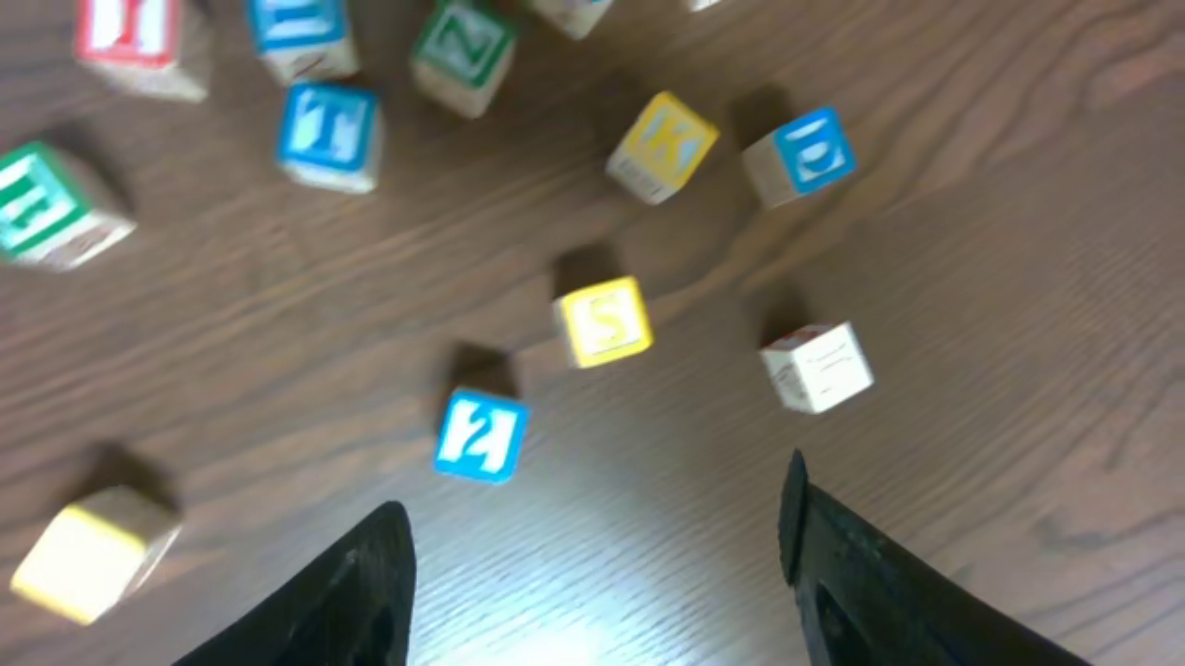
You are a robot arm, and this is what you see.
If I exchange the positions of the yellow-faced cube seen at (x=602, y=311) and the pale-sided cube seen at (x=104, y=542), which way does the pale-sided cube seen at (x=104, y=542) travel in this photo, left or right?
a: left
b: right
b
If a sheet were pulled sideways across the picture so it covered the pale-sided cube seen at (x=104, y=542) before the yellow-faced cube seen at (x=602, y=311), which side would it come from, right or left?
a: left
b: right
a
